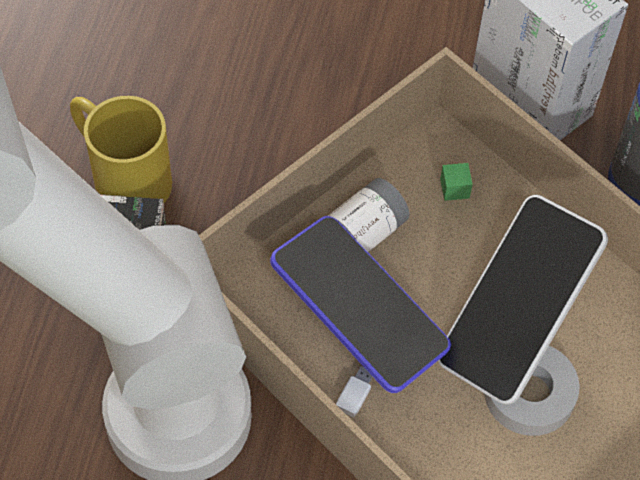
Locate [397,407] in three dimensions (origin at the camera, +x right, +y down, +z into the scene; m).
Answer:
(0.061, 0.131, 1.124)

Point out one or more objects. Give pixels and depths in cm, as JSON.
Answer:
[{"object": "phone", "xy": [360, 303], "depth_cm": 111.5}, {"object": "box", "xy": [549, 55], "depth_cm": 115.3}]

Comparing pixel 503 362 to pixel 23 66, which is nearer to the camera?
pixel 503 362

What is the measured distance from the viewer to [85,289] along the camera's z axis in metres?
0.838

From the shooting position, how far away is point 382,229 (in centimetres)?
116.9

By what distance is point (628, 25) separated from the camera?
132.7cm

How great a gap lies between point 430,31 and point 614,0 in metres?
0.220

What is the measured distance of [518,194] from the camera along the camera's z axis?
1227mm

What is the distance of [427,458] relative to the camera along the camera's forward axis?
3.619 feet

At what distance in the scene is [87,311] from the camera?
34.12 inches

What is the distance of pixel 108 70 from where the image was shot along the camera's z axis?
1.287 m

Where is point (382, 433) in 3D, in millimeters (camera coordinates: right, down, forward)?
(48, 150, 1113)

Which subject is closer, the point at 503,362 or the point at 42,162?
the point at 42,162

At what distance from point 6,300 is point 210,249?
0.578ft

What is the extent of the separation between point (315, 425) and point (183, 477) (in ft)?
0.351

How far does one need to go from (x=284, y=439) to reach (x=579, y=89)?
383 millimetres

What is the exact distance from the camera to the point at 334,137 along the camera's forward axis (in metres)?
1.165
